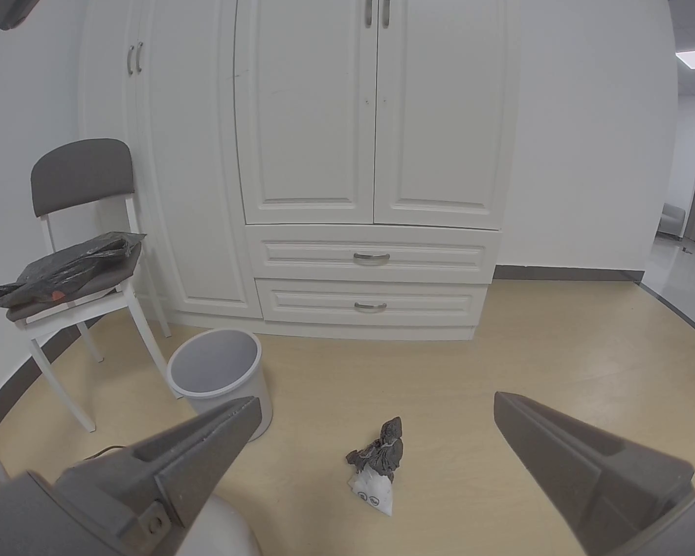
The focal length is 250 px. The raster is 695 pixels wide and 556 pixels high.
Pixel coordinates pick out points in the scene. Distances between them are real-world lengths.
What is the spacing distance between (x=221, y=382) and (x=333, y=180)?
2.163 feet

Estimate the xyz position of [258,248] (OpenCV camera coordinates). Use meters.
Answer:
(-0.285, -0.094, 0.794)

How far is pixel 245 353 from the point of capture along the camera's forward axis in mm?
650

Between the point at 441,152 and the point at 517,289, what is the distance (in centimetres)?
102.1

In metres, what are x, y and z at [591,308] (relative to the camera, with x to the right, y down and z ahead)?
(1.321, 0.176, 1.009)

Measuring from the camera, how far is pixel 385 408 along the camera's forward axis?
0.67m

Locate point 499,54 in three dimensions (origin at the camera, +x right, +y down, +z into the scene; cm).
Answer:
(39.3, -60.2, 45.9)

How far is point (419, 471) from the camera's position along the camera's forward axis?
19.53 inches

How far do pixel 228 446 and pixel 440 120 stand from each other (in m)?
0.74

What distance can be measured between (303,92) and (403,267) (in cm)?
58.0

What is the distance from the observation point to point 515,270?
1.30 metres

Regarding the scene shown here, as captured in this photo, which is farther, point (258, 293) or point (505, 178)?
point (258, 293)

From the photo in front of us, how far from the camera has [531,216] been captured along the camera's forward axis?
3.743ft

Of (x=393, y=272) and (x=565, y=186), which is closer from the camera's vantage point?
(x=393, y=272)

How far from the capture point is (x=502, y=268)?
4.257 feet

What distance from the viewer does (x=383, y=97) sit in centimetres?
56.6

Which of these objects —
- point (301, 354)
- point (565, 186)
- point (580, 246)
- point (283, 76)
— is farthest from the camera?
point (580, 246)

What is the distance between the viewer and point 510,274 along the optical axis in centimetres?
131.0

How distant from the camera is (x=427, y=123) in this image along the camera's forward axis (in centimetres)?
58.2

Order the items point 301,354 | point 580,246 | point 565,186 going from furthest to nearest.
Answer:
1. point 580,246
2. point 565,186
3. point 301,354

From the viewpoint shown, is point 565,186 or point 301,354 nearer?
point 301,354

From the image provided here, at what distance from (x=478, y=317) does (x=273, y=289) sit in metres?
0.73

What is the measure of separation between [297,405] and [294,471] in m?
0.20
